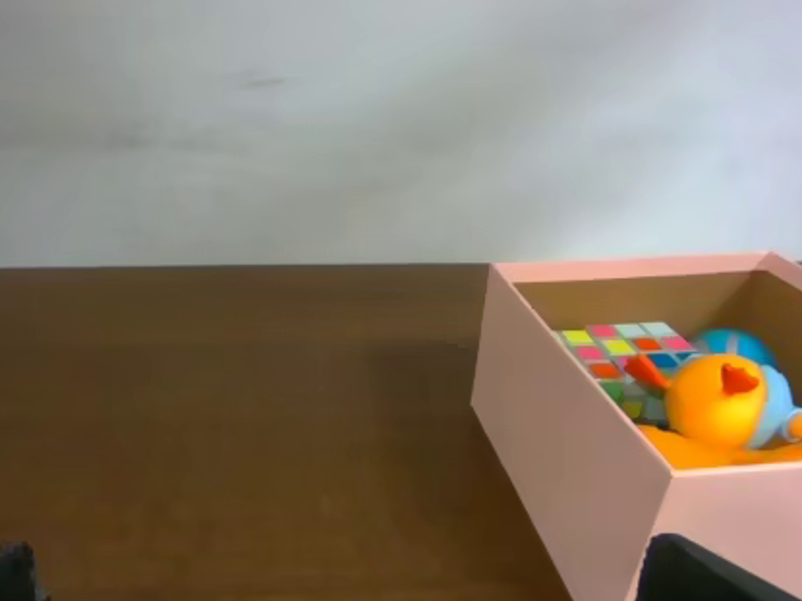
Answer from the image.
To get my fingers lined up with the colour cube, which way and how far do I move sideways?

Taken left-right from the claw, the colour cube is located 15.7 centimeters right.

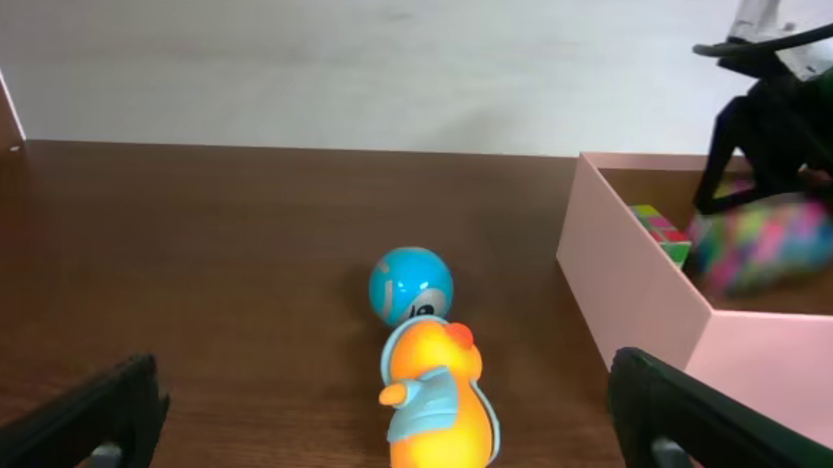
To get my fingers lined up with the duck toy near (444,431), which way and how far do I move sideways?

Taken left-right from the claw, the duck toy near (444,431) is located 2.6 centimeters right.

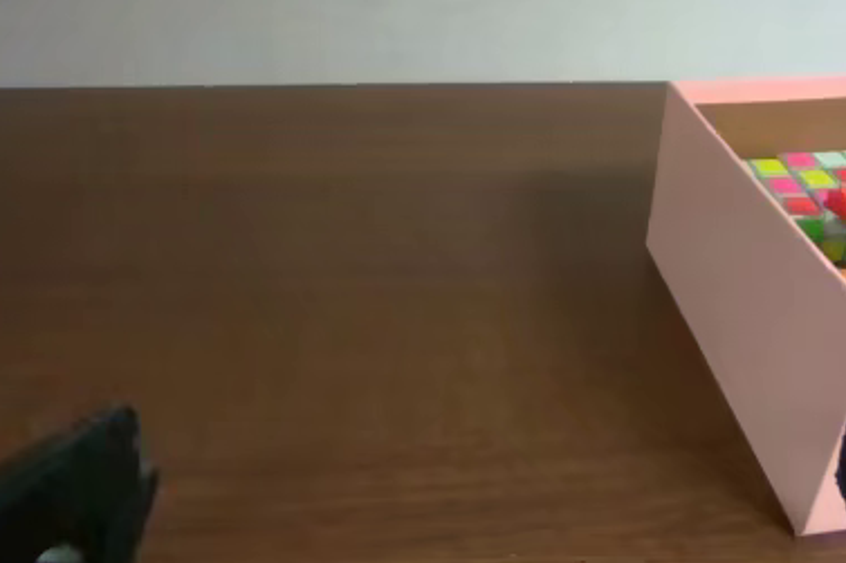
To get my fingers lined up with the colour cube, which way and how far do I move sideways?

Taken left-right from the claw, the colour cube is located 15.4 centimeters right.

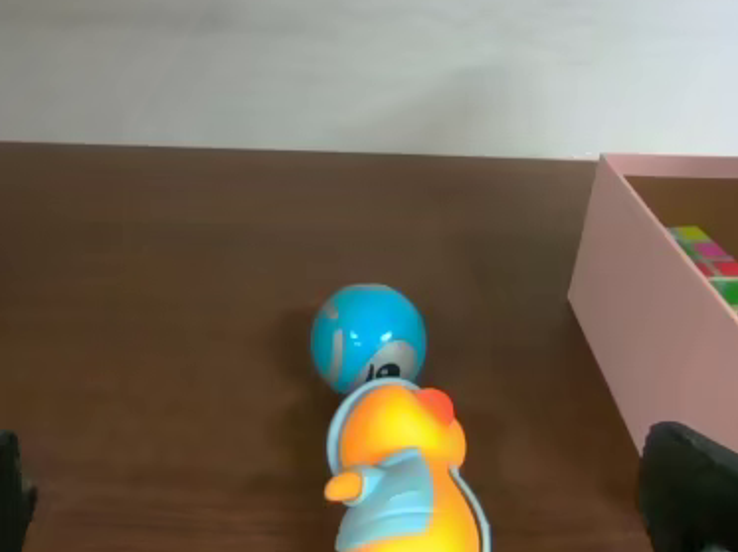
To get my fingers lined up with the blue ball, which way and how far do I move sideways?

Taken left-right from the claw, the blue ball is located 1.3 centimeters right.

